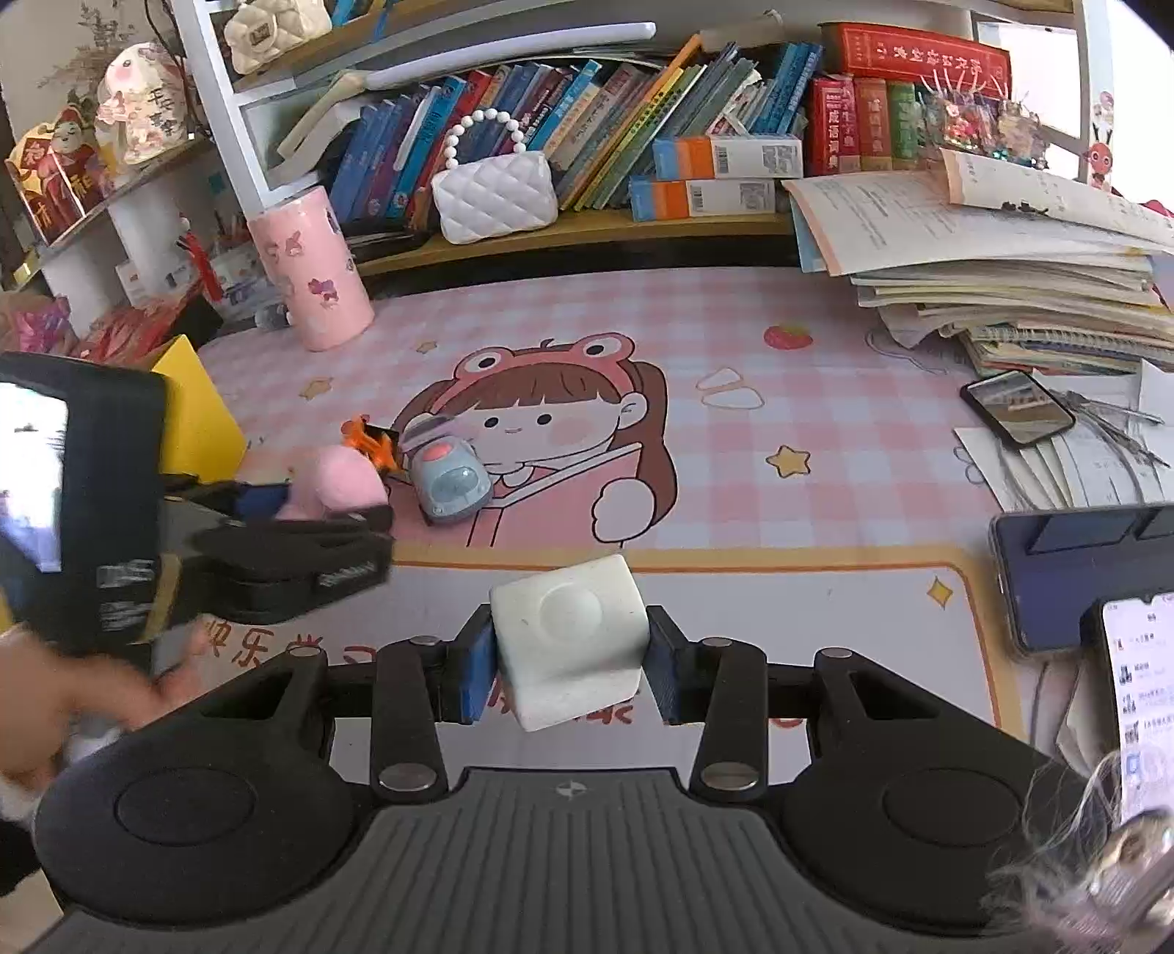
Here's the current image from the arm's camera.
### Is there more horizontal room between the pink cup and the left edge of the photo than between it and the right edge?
No

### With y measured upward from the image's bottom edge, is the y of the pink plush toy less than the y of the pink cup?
Yes

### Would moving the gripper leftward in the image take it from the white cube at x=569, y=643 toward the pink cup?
Yes

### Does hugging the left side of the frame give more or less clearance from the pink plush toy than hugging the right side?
Less

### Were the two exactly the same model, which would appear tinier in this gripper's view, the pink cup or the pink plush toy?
The pink cup

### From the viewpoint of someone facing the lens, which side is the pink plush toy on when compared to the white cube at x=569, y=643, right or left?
Right

